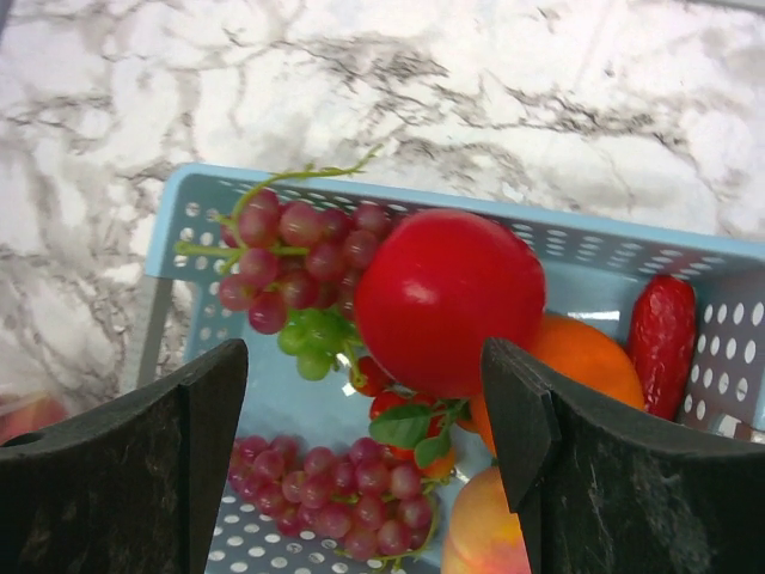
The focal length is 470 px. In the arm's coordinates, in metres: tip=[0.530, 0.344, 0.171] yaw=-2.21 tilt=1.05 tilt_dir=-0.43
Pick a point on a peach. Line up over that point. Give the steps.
Peach: pixel (484, 538)
Spot straight below the gripper: (400, 347)
Gap right in the picture ≈ 0.025 m
Gap up in the picture ≈ -0.085 m
Picture right, in the arm's axes = (cos(yaw), sin(yaw)) = (cos(-2.21), sin(-2.21)) = (-0.597, -0.803)
Picture up, in the arm's axes = (-sin(yaw), cos(yaw)) = (0.803, -0.597)
Move = gap right · picture right + gap up · picture up = 0.025 · (-0.597, -0.803) + (-0.085) · (0.803, -0.597) = (-0.083, 0.031) m
Target = tip + move = (0.530, 0.344) + (-0.083, 0.031) = (0.447, 0.375) m
Length of the move = √((-0.083)² + 0.031²) = 0.089 m
Lined up already (within 0.02 m)? 0.089 ≥ 0.02, so no
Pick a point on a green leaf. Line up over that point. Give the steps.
Green leaf: pixel (399, 427)
Spot straight below the gripper: (400, 347)
Gap right in the picture ≈ -0.015 m
Gap up in the picture ≈ -0.039 m
Picture right, in the arm's axes = (cos(yaw), sin(yaw)) = (cos(-2.21), sin(-2.21)) = (-0.597, -0.803)
Picture up, in the arm's axes = (-sin(yaw), cos(yaw)) = (0.803, -0.597)
Move = gap right · picture right + gap up · picture up = -0.015 · (-0.597, -0.803) + (-0.039) · (0.803, -0.597) = (-0.022, 0.035) m
Target = tip + move = (0.530, 0.344) + (-0.022, 0.035) = (0.508, 0.379) m
Length of the move = √((-0.022)² + 0.035²) = 0.041 m
Lined up already (within 0.02 m)? 0.041 ≥ 0.02, so no
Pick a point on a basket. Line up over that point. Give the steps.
Basket: pixel (599, 262)
Spot straight below the gripper: (400, 347)
Gap right in the picture ≈ 0.083 m
Gap up in the picture ≈ 0.041 m
Picture right, in the arm's axes = (cos(yaw), sin(yaw)) = (cos(-2.21), sin(-2.21)) = (-0.597, -0.803)
Picture up, in the arm's axes = (-sin(yaw), cos(yaw)) = (0.803, -0.597)
Move = gap right · picture right + gap up · picture up = 0.083 · (-0.597, -0.803) + 0.041 · (0.803, -0.597) = (-0.017, -0.091) m
Target = tip + move = (0.530, 0.344) + (-0.017, -0.091) = (0.513, 0.253) m
Length of the move = √((-0.017)² + (-0.091)²) = 0.093 m
Lined up already (within 0.02 m)? 0.093 ≥ 0.02, so no
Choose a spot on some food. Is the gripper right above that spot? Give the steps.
Food: pixel (662, 328)
Spot straight below the gripper: (400, 347)
Gap right in the picture ≈ 0.108 m
Gap up in the picture ≈ 0.007 m
Picture right, in the arm's axes = (cos(yaw), sin(yaw)) = (cos(-2.21), sin(-2.21)) = (-0.597, -0.803)
Picture up, in the arm's axes = (-sin(yaw), cos(yaw)) = (0.803, -0.597)
Move = gap right · picture right + gap up · picture up = 0.108 · (-0.597, -0.803) + 0.007 · (0.803, -0.597) = (-0.059, -0.091) m
Target = tip + move = (0.530, 0.344) + (-0.059, -0.091) = (0.471, 0.253) m
Length of the move = √((-0.059)² + (-0.091)²) = 0.108 m
Lined up (within 0.02 m)? 0.108 ≥ 0.02, so no
